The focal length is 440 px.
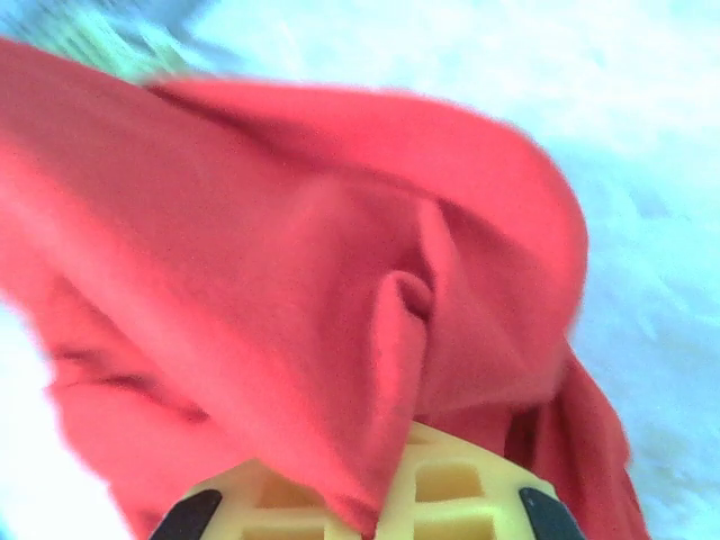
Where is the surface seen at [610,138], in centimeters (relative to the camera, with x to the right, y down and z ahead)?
(20.0, -10.9, 35.0)

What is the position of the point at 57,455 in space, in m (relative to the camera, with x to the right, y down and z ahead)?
(-0.236, 0.141, 0.342)

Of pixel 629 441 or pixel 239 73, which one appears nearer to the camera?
pixel 629 441

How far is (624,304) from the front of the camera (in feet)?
0.952

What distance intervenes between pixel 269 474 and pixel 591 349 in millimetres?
269

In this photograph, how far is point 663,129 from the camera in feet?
1.123

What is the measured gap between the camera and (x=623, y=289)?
11.59 inches

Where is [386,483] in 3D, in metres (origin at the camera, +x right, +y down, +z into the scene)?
(0.004, 0.031, 0.065)

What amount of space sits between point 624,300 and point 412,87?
0.911 ft

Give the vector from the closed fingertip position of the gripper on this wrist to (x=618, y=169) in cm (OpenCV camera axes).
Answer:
(19.7, -11.6, 24.3)

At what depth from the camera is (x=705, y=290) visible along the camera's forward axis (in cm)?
28.1

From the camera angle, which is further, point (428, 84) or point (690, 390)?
point (428, 84)

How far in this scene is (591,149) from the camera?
351 millimetres

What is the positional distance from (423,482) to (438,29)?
1.629ft

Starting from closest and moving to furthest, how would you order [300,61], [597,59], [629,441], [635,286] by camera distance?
[629,441] < [635,286] < [597,59] < [300,61]

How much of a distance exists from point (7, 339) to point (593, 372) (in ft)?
1.636

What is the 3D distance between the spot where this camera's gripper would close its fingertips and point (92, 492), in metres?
0.325

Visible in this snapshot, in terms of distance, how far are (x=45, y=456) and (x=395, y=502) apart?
39.6cm

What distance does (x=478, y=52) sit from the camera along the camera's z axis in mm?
434

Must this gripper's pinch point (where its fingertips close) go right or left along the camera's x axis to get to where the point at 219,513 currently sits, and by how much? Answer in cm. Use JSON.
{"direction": "left", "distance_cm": 1.9}

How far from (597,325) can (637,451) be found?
78 mm

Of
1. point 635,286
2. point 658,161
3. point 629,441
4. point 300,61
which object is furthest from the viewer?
point 300,61

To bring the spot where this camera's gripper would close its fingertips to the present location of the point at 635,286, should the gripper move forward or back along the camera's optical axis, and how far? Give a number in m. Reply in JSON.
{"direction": "forward", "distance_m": 0.200}

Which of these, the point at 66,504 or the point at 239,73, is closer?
the point at 66,504

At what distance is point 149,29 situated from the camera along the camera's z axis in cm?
48.4

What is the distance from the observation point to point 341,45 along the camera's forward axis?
0.494 metres

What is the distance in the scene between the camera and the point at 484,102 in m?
0.401
